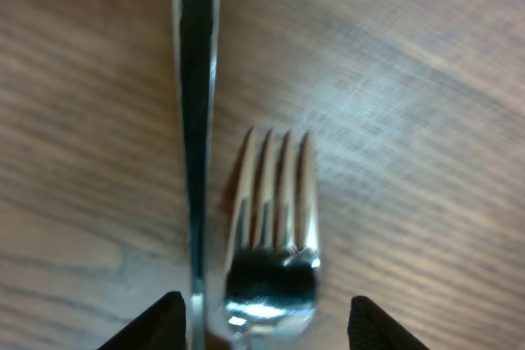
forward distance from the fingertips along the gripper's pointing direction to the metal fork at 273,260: 1.6 cm.
